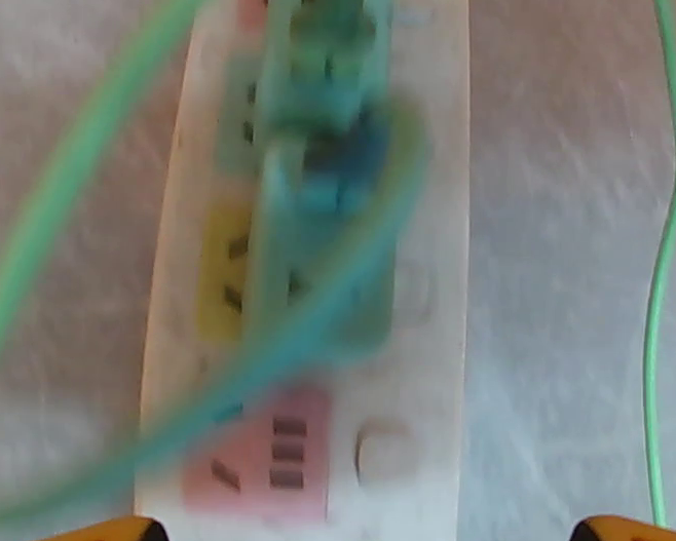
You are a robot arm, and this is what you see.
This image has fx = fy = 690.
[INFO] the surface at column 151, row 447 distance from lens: 15 centimetres
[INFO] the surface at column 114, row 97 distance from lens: 20 centimetres
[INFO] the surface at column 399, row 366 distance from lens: 16 centimetres
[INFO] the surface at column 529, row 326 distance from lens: 20 centimetres
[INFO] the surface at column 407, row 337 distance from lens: 17 centimetres
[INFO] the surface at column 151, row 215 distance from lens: 20 centimetres
